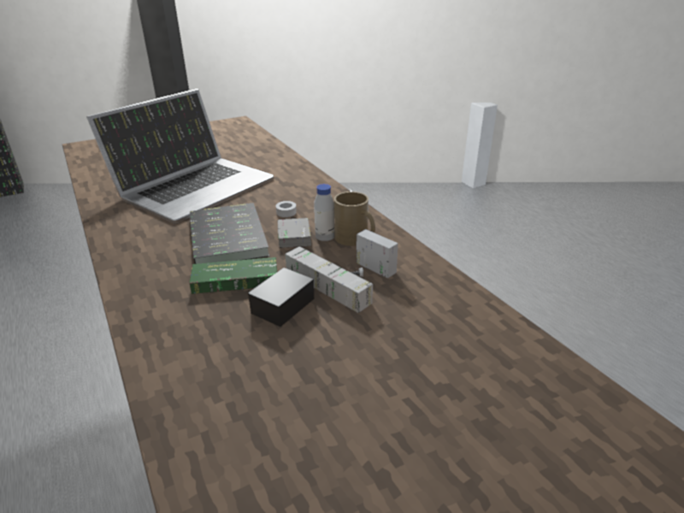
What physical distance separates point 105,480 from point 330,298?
3.921 ft

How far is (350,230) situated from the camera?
1.077 m

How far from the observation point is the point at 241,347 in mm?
823

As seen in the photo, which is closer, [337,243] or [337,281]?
[337,281]

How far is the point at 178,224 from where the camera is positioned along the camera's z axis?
1188 millimetres

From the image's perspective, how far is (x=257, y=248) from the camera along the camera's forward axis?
104.6 cm

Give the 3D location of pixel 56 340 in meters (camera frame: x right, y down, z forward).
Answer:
(-1.240, 0.365, 2.205)

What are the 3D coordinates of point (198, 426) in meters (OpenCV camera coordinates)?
(-0.194, 0.230, 0.689)

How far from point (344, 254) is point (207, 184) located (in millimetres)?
500

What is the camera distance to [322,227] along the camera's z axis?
1.101 metres

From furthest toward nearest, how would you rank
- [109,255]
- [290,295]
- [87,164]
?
[87,164] > [109,255] > [290,295]

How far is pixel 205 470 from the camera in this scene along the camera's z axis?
0.631m

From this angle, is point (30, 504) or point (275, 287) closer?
point (275, 287)

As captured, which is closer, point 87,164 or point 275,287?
point 275,287

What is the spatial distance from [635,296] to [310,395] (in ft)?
7.386

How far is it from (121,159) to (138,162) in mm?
46

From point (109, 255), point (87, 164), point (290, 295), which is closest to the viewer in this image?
point (290, 295)

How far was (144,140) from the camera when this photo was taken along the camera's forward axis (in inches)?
52.57

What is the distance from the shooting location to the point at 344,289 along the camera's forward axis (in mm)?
897

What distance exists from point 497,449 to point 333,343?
0.975 feet

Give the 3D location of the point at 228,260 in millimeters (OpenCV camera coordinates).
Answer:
(-232, 8, 1043)

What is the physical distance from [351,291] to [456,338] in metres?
0.192

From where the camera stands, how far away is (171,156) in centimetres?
139.5
